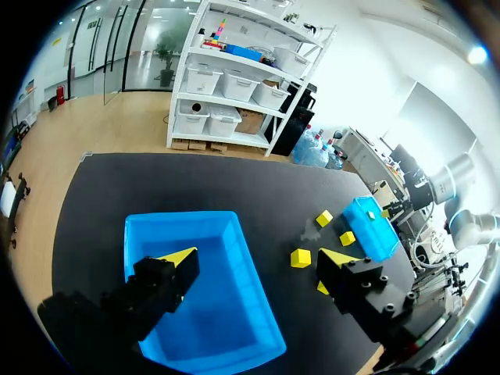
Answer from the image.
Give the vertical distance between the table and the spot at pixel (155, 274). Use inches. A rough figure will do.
8
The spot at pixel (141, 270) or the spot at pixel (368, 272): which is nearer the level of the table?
spot at pixel (141, 270)
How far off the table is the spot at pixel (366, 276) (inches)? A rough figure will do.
9
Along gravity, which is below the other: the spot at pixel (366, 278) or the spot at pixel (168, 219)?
spot at pixel (168, 219)
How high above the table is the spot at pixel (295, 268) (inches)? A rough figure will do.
0
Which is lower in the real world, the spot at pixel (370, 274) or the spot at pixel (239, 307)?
spot at pixel (239, 307)
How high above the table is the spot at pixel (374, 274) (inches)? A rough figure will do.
9
